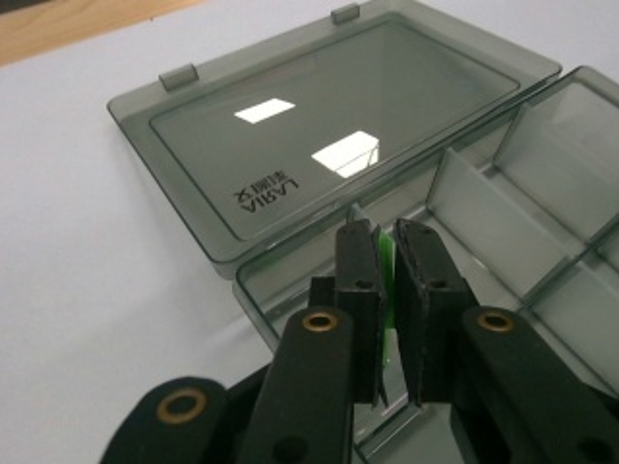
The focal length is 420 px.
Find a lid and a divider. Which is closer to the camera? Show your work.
Lid: at (337, 136), depth ≈ 21.8 cm
Divider: at (482, 227), depth ≈ 17.5 cm
Depths: 17.5 < 21.8
Answer: divider
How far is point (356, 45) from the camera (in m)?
0.261
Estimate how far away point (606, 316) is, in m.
0.146
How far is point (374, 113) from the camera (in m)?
0.229
